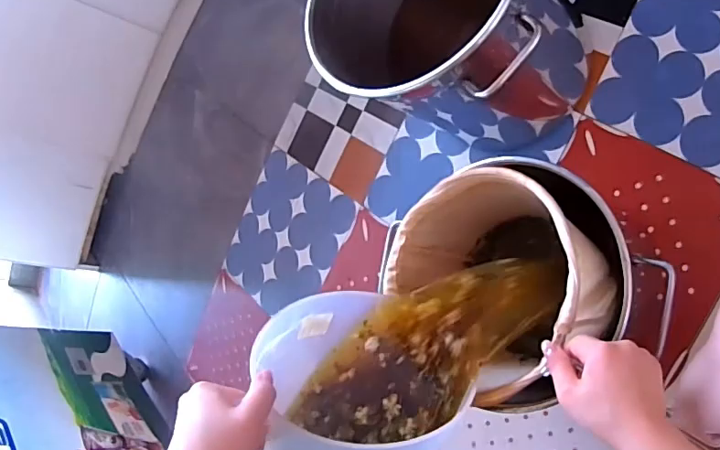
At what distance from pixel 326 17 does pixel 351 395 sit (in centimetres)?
49.9

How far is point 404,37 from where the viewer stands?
82.0cm

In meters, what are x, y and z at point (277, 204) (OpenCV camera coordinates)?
(-0.176, -0.043, 1.184)

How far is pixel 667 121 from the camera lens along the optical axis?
0.683m

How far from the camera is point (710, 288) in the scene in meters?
0.617

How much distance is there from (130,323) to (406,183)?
112.0 centimetres

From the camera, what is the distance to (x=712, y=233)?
627 mm

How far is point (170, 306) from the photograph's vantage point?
142.1 cm

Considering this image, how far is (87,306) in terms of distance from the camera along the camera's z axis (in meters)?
1.857

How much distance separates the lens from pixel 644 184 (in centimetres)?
69.3

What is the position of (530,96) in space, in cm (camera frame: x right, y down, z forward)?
(25.3, -19.5, 80.3)

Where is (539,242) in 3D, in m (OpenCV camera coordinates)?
(0.220, 0.022, 0.669)

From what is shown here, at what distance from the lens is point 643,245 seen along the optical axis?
2.237 feet

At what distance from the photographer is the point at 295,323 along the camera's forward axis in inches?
19.84
